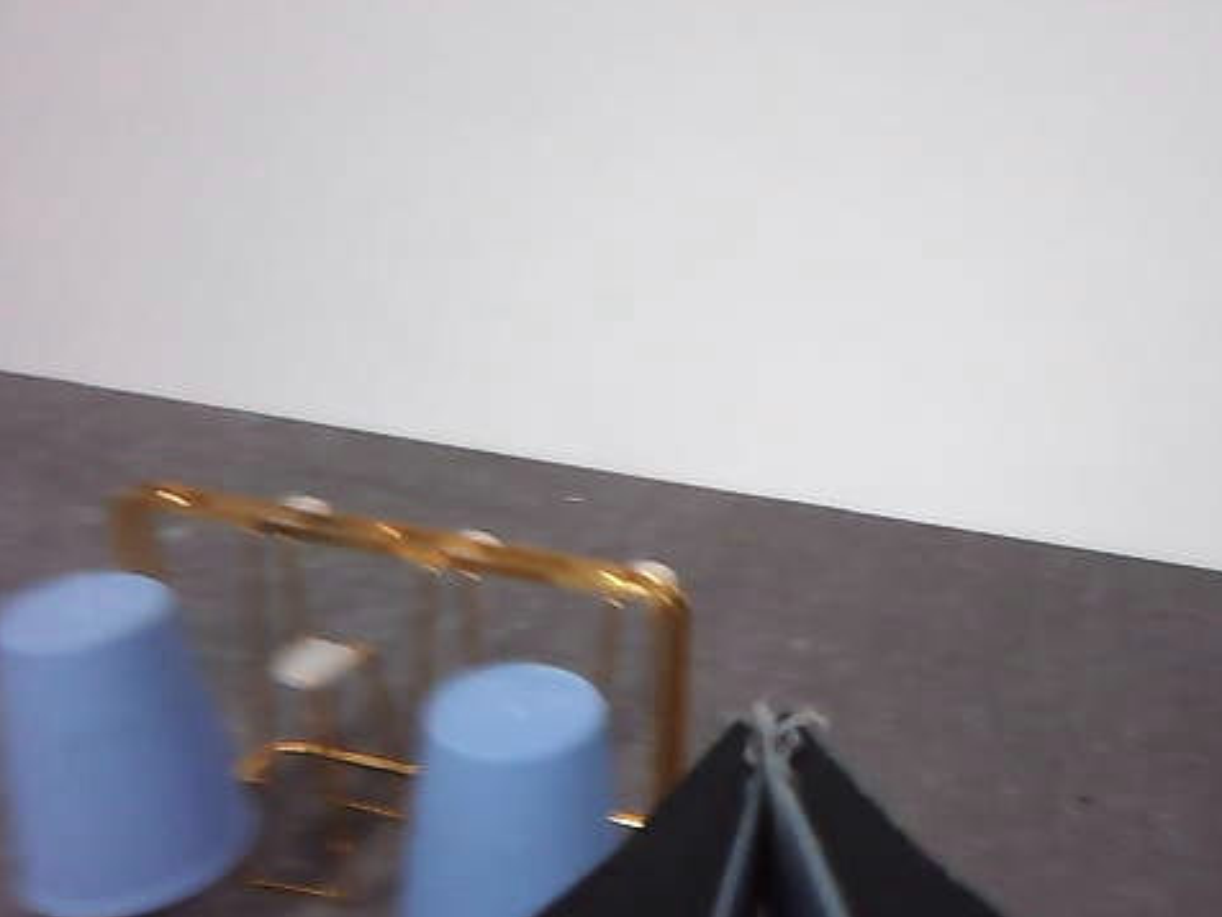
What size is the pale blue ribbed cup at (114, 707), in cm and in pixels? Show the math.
Actual size ≈ 12.4 cm
Edge pixels: (96, 573), (143, 912)
Apparent size = √((143 − 96)² + (912 − 573)²) = 342 px
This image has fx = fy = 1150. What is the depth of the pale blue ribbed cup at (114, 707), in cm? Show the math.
Distance from the camera = focal length × actual size ÷ apparent size = 1150 × 12.4 ÷ 342 = 41.7 cm
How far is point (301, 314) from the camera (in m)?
0.875
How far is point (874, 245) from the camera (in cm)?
76.4
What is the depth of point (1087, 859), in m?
0.540
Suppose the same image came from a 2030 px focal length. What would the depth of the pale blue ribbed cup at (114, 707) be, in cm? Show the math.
Distance from the camera = focal length × actual size ÷ apparent size = 2030 × 12.4 ÷ 342 = 73.6 cm
